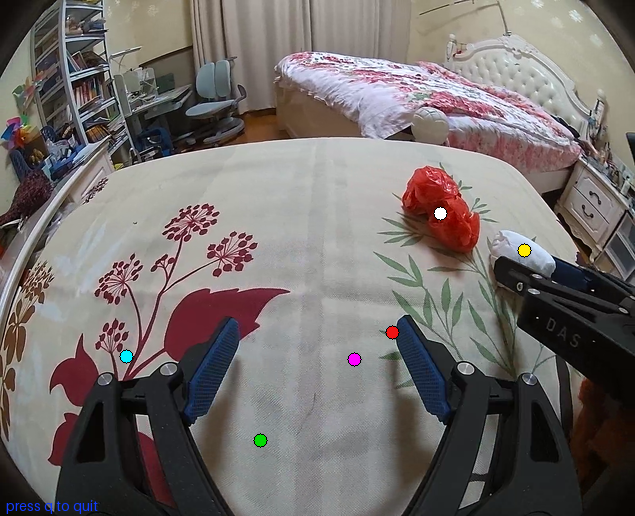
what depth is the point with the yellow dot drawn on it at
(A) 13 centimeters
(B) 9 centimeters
A
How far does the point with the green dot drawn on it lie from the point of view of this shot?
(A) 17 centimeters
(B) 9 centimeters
B
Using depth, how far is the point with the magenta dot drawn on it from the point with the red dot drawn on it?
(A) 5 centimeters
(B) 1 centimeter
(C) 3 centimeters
C
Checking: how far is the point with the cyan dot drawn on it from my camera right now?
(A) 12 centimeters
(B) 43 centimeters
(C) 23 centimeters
A
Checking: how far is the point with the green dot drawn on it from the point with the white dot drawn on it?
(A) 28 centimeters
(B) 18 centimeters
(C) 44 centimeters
B
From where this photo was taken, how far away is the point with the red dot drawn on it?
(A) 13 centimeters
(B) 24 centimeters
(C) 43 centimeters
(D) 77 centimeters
A
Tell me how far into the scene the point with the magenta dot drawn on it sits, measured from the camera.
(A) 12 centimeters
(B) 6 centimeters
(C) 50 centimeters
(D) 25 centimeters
A
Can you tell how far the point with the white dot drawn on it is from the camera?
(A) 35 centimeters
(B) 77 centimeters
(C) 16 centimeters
C
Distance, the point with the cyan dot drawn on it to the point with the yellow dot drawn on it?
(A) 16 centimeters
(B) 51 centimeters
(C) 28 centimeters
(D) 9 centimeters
C
